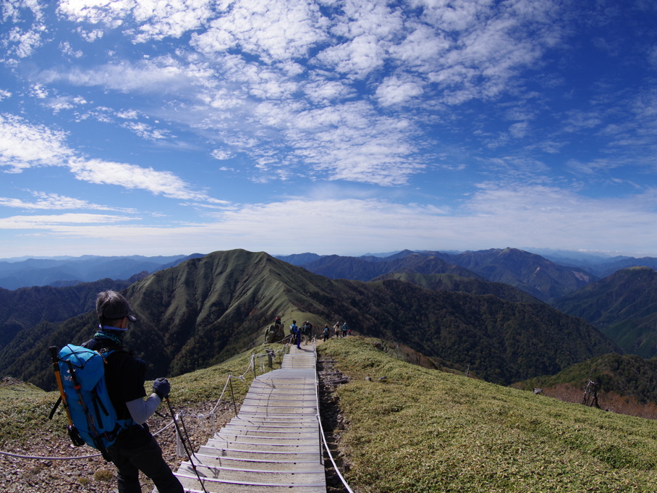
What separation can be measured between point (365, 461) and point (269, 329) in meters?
26.8

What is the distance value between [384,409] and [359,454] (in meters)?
3.66

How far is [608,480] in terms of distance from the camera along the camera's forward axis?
7.97 m

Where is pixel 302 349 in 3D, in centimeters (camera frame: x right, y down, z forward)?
(-191, 798, 2508)

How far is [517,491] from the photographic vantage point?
7436mm

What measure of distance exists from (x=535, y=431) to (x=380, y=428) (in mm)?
5464

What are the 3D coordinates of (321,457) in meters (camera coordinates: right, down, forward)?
(-0.15, 5.16, 7.96)

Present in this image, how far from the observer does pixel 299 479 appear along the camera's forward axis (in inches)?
274

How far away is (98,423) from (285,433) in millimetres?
6024

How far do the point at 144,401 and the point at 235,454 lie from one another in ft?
13.7

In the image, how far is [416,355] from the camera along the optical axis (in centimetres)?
4821

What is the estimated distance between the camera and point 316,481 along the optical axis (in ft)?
22.7

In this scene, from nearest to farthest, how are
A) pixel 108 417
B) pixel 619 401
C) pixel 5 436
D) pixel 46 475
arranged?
pixel 108 417 → pixel 46 475 → pixel 5 436 → pixel 619 401

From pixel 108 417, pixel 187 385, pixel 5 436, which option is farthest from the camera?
pixel 187 385

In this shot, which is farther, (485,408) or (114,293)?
(485,408)

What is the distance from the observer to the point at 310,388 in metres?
14.1

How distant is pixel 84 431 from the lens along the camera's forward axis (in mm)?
4681

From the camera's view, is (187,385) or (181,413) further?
(187,385)

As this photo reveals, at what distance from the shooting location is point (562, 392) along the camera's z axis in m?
77.1

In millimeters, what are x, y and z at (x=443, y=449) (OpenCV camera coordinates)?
(3335, 5953, 9459)

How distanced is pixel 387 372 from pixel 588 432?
9801mm

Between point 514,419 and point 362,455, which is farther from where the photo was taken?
point 514,419

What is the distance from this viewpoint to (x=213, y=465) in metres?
7.50
